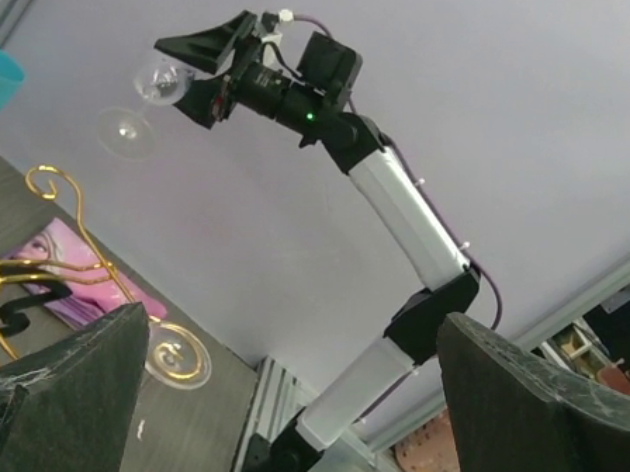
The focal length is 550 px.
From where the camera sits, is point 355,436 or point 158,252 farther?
point 355,436

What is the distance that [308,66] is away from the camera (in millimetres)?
670

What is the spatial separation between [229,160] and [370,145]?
0.36 meters

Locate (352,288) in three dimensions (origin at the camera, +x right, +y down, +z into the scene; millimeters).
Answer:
(68, 98, 1019)

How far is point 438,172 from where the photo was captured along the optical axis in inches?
36.49

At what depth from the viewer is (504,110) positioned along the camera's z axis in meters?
0.88

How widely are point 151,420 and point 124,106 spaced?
515mm

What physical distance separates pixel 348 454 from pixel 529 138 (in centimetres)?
66.8

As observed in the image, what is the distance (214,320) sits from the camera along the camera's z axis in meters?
1.07

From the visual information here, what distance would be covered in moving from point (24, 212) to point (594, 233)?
3.092 feet

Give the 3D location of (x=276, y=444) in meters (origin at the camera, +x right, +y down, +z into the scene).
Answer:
(-0.055, 0.296, 0.770)

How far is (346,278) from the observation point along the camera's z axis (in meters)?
1.01

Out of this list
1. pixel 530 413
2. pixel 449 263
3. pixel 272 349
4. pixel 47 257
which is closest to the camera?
pixel 530 413

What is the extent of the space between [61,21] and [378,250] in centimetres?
65.1

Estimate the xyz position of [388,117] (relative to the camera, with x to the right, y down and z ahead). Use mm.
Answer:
(119, -191, 899)

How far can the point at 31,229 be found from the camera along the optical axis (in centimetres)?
85.1

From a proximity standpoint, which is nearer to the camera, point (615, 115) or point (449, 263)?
point (449, 263)

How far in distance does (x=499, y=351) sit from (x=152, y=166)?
3.020 feet

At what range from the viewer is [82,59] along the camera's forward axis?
90.2 cm

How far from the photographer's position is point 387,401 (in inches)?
43.63

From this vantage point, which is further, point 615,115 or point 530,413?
point 615,115

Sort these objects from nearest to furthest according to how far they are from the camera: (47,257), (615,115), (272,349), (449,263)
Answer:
(449,263)
(47,257)
(615,115)
(272,349)

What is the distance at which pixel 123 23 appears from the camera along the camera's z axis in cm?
87.6
